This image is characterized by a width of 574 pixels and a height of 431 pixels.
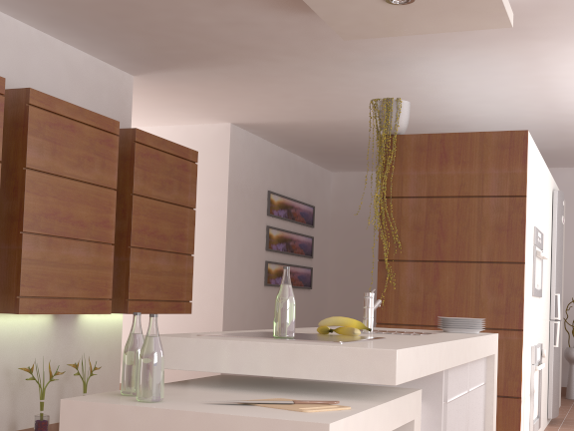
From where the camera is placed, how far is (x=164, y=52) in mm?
5770

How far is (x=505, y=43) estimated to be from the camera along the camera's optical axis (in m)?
5.34

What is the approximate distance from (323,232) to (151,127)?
9.66ft

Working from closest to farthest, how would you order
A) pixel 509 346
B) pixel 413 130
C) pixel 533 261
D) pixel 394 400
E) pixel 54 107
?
pixel 394 400 < pixel 54 107 < pixel 509 346 < pixel 533 261 < pixel 413 130

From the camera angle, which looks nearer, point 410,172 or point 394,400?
point 394,400

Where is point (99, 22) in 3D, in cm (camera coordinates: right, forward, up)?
(-109, 519, 112)

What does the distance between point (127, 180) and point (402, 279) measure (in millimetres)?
1872

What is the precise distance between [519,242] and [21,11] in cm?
319

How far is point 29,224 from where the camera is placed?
184 inches

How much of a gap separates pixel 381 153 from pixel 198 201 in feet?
9.01

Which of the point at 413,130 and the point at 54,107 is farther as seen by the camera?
the point at 413,130

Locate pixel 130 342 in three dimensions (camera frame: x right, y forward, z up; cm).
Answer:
(-43, 242, -35)

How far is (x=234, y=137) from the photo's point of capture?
8072 millimetres

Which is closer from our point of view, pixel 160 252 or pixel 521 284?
pixel 521 284

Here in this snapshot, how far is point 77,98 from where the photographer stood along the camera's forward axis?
226 inches

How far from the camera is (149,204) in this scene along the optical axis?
5878 mm

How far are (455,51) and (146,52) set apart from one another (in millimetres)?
1967

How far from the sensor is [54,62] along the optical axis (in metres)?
5.52

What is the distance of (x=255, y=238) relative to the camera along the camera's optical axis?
8531mm

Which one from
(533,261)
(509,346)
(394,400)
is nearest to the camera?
(394,400)

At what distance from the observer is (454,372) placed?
3527 mm

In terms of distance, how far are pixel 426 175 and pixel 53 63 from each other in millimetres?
2419

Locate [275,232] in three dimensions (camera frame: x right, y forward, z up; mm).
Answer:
(-118, 8997, -179)
